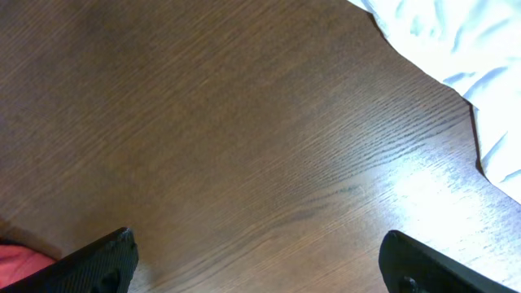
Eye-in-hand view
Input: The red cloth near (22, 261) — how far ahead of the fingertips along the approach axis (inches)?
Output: 5.1 inches
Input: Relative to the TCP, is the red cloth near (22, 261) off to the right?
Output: No
